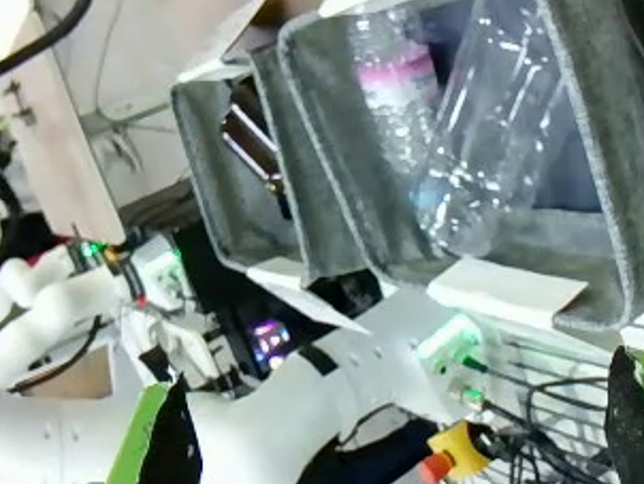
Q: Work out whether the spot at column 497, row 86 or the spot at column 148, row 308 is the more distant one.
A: The spot at column 148, row 308
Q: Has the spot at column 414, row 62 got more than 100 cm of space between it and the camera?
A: No
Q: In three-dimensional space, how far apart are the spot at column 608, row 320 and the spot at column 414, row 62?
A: 23.5 cm
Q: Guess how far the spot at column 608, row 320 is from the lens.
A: 41.8 cm
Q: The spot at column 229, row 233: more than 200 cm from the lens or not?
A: No
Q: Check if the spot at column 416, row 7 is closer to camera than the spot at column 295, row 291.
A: Yes
